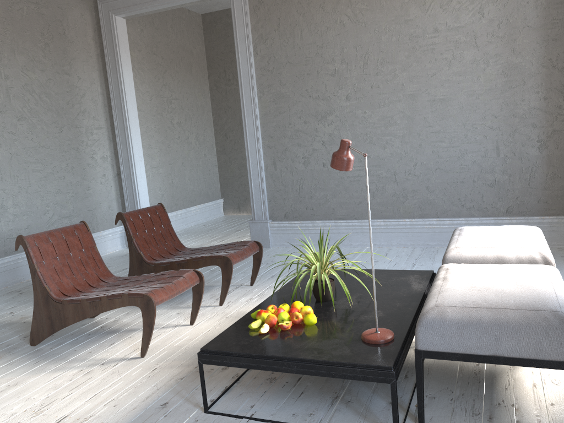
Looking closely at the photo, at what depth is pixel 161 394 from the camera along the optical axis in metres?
2.33

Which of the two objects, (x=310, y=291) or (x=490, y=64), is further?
(x=490, y=64)

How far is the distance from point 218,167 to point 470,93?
4.81 m

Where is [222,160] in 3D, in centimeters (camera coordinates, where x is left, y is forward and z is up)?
(136, 818, 86)

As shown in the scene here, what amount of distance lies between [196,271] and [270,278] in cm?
114

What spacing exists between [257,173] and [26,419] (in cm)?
349

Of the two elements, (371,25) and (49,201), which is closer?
(371,25)

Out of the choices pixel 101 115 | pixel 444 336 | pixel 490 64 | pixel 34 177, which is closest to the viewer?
pixel 444 336

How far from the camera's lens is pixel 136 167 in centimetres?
597

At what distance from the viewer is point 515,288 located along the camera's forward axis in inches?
77.5

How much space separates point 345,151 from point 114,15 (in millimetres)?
4852

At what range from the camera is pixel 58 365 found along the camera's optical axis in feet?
9.03

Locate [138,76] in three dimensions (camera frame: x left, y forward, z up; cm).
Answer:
(218, 646, 178)

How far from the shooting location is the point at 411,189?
4776 millimetres

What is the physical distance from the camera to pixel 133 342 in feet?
9.82

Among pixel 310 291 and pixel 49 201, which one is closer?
pixel 310 291

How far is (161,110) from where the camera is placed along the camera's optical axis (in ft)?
22.6

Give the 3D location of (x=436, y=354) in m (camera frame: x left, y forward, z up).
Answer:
(-0.50, 1.82, -0.54)

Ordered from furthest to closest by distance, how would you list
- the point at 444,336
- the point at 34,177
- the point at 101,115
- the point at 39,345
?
the point at 101,115, the point at 34,177, the point at 39,345, the point at 444,336

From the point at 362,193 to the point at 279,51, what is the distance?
1.69 meters

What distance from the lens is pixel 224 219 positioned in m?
7.85

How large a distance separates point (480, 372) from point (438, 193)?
2.63 m

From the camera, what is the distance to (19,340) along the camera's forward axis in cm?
321
